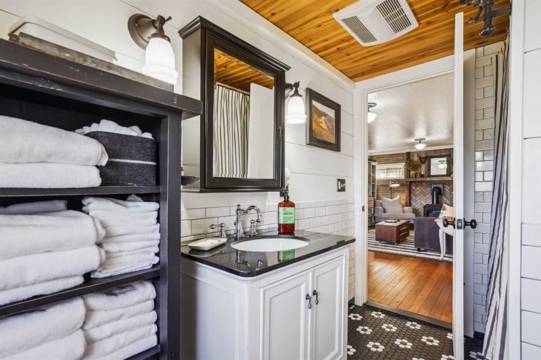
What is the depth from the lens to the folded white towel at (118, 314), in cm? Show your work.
Edges: (84, 321), (154, 301)
Actual size across the view ≈ 20.8 cm
Size in the image = √((154 − 84)² + (321 − 301)²) = 73 px
Focal length ≈ 270 px
Depth = focal length × actual size / size in the image = 270 × 20.8 / 73 = 76.9 cm
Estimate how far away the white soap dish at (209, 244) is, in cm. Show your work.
Edges: (188, 247), (227, 239)
Actual size across the view ≈ 18.1 cm
Size in the image = √((227 − 188)² + (247 − 239)²) = 40 px
Depth = focal length × actual size / size in the image = 270 × 18.1 / 40 = 122.2 cm
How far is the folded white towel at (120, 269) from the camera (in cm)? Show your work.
Edges: (91, 277), (159, 260)
Actual size across the view ≈ 20.6 cm
Size in the image = √((159 − 91)² + (277 − 260)²) = 70 px
Depth = focal length × actual size / size in the image = 270 × 20.6 / 70 = 79.5 cm
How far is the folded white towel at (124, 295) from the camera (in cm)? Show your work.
Edges: (85, 306), (155, 288)
Actual size across the view ≈ 21.5 cm
Size in the image = √((155 − 85)² + (306 − 288)²) = 72 px
Depth = focal length × actual size / size in the image = 270 × 21.5 / 72 = 80.6 cm
